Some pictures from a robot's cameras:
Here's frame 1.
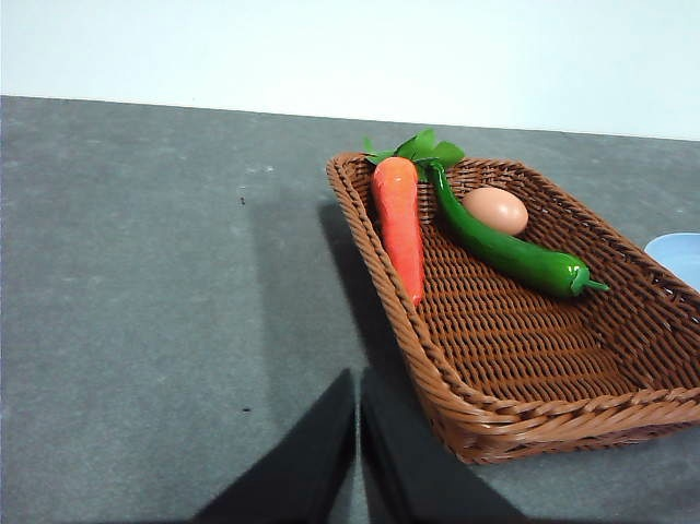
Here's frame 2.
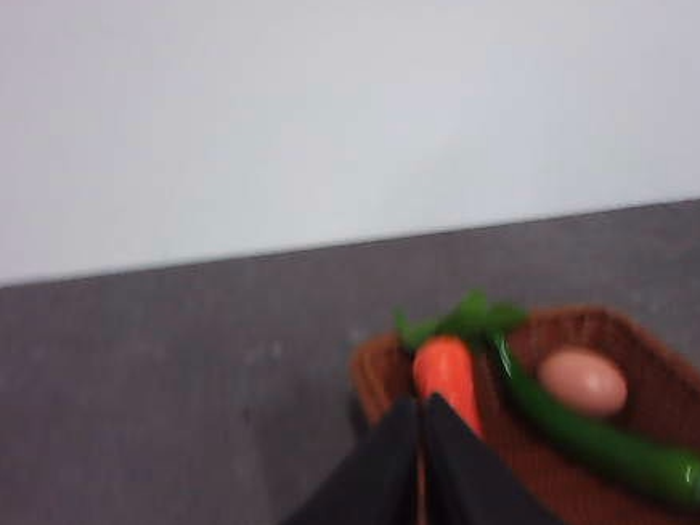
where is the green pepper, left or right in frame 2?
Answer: Right.
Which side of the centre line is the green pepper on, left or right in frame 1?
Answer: Right.
